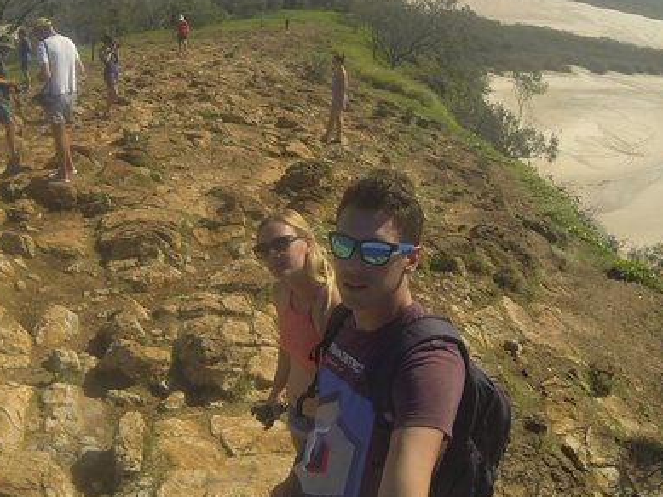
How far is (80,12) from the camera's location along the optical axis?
124 ft

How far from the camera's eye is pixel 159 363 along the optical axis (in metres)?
6.40

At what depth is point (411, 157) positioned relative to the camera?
58.1 ft

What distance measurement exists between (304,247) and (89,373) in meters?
3.27

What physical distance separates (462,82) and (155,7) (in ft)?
68.7

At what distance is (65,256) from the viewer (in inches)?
318

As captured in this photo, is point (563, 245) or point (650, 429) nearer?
point (650, 429)

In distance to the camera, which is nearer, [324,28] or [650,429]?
[650,429]

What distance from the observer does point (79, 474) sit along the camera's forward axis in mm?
5329

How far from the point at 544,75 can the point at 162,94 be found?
51483mm

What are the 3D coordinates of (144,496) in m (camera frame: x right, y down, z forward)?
(-1.21, 1.56, 5.07)

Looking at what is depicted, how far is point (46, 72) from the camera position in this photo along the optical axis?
28.7 feet

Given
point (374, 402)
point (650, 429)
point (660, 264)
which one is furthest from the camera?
point (660, 264)

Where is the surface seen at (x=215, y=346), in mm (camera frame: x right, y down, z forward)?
(-972, 793, 6464)

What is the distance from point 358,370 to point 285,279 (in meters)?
1.46

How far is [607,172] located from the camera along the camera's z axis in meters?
37.6

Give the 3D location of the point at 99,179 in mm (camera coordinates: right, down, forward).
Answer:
(-3113, -922, 10047)

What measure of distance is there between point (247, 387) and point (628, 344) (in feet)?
26.4

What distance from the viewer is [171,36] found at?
110 feet

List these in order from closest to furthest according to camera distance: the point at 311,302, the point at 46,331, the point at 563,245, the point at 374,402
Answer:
the point at 374,402 → the point at 311,302 → the point at 46,331 → the point at 563,245

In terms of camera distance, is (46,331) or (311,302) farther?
(46,331)

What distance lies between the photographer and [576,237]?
1716cm

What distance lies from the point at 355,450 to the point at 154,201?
24.4ft
